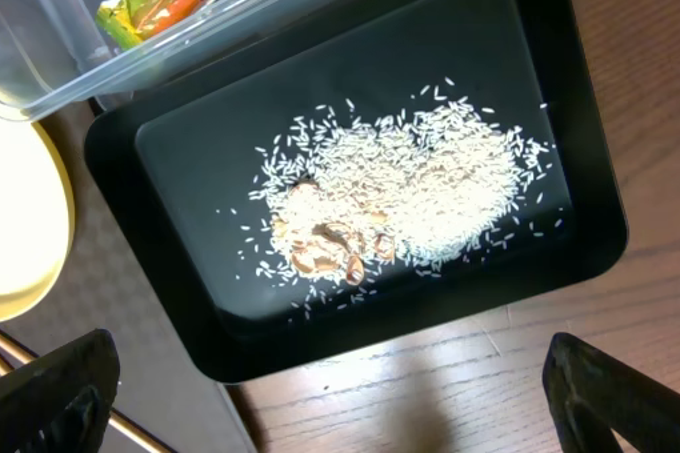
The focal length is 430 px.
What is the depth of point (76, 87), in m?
0.178
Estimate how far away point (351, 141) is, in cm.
26.8
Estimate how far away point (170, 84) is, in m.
0.261
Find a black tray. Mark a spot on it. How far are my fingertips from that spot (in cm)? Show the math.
Where the fingertips would meet: pixel (324, 369), depth ≈ 9.5 cm
Black tray: pixel (479, 28), depth ≈ 24.4 cm
Forward = object depth - fingertip depth = 24.4 - 9.5 = 14.9 cm
Right of the fingertips ≈ 8.7 cm
Down from the fingertips ≈ -13.8 cm
Distance = √(forward² + right² + down²) = √(14.9² + 8.7² + (-13.8)²) = 22.1 cm
